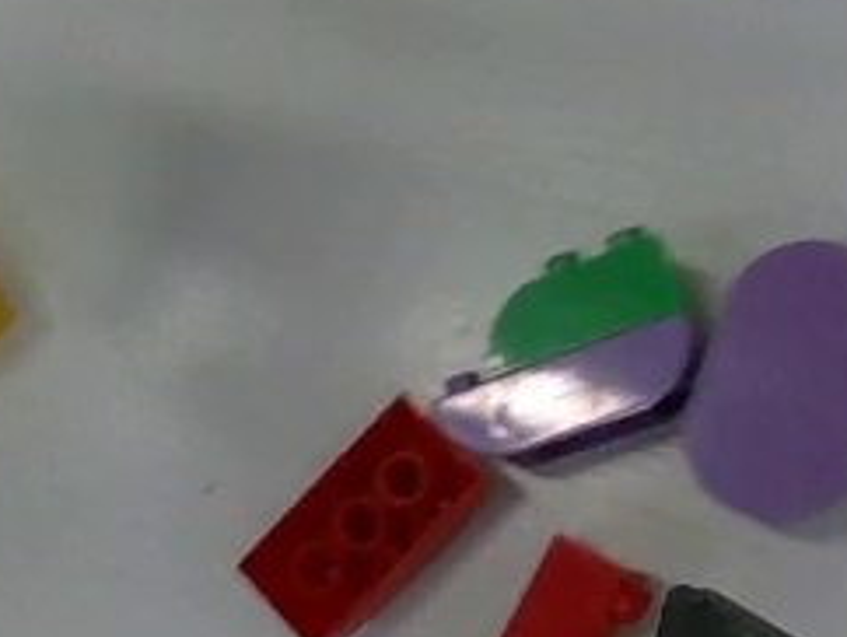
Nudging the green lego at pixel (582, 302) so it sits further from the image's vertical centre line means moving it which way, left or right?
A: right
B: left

A

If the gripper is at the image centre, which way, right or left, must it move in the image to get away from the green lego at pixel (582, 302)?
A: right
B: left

B

